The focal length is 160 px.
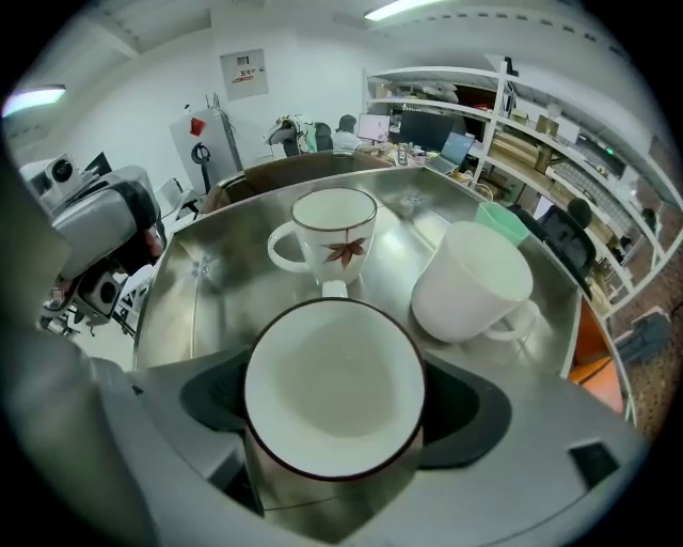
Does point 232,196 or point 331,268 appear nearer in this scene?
point 331,268

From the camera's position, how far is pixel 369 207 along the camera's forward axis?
5.42 inches

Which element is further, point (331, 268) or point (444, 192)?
point (444, 192)

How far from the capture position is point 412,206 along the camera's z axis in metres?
0.30

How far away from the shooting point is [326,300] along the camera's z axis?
0.09 metres

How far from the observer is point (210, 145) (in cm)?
108.6

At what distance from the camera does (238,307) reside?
0.17m

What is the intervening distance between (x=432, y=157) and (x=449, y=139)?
0.744 ft

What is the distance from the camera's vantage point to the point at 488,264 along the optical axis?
3.71 inches

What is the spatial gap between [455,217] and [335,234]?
26.7 cm

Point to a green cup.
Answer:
(502,222)

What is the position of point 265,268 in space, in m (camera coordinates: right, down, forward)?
(-0.099, -0.001, 0.211)

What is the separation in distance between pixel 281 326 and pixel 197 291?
197 mm

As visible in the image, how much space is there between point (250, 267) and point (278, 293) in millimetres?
64

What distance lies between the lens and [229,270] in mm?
208

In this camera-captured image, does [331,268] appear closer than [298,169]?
Yes

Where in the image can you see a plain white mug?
(470, 283)

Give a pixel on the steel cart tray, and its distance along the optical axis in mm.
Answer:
[203,288], 187 mm

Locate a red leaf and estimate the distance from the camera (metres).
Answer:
[346, 251], 0.131 metres

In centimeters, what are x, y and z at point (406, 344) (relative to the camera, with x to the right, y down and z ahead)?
(3.3, 3.6, 7.0)

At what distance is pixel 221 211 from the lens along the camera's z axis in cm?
17.7
